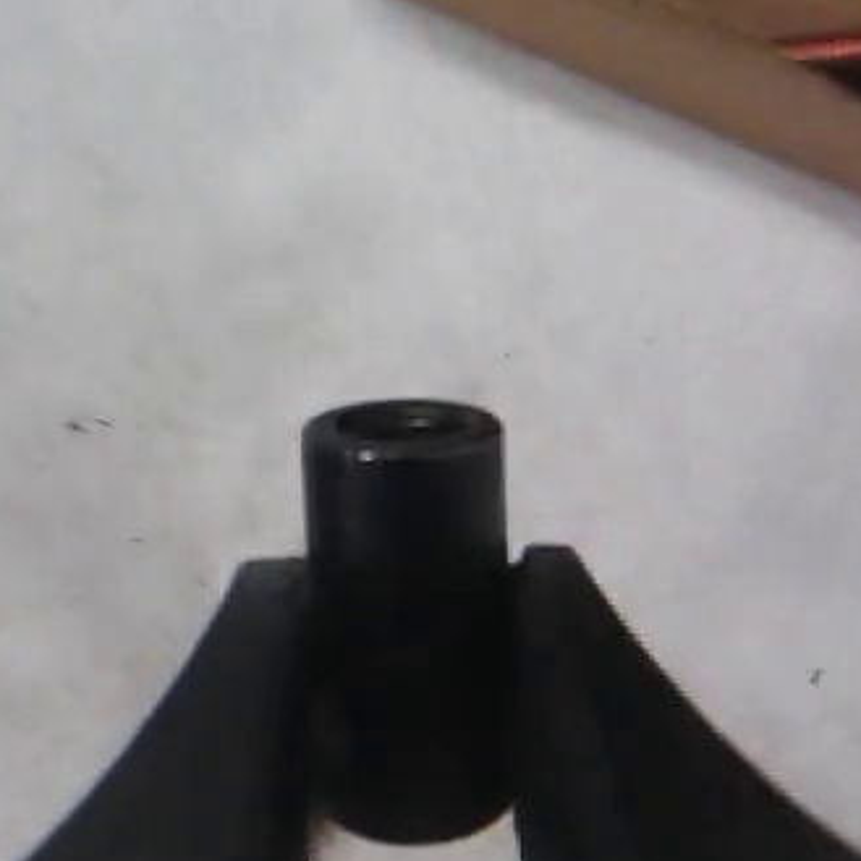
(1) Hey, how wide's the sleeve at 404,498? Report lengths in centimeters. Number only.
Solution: 1.5
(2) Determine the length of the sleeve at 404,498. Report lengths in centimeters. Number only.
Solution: 3.6
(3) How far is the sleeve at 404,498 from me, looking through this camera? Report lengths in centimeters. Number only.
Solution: 10.1
